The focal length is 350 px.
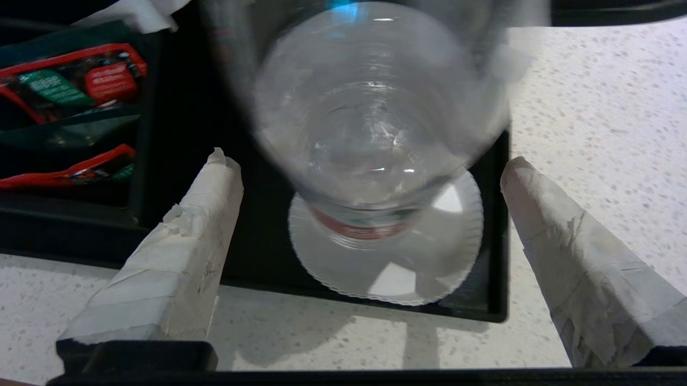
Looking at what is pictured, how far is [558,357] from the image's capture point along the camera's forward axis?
0.593 ft

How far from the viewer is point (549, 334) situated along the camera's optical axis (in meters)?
0.18

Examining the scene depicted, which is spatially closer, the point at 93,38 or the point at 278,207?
the point at 93,38

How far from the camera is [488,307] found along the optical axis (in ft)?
0.61

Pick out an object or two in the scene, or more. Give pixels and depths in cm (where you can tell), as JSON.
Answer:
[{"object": "white coaster", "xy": [397, 268], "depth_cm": 18.2}, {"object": "bottle", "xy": [370, 118]}]

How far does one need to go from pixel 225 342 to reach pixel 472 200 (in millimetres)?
157

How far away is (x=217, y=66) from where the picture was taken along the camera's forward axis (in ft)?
0.63

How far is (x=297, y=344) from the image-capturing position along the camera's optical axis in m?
0.19

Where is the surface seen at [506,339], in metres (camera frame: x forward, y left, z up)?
(0.184, -0.087, -0.077)

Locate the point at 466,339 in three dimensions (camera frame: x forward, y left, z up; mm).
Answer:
(185, -65, -78)

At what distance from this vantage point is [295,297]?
19.6cm

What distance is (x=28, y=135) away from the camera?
14.9cm

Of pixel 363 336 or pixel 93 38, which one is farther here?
pixel 363 336

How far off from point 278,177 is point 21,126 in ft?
0.40

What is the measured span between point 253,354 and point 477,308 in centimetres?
12.5

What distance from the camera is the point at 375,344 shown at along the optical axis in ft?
0.61

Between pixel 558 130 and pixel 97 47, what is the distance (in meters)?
0.24
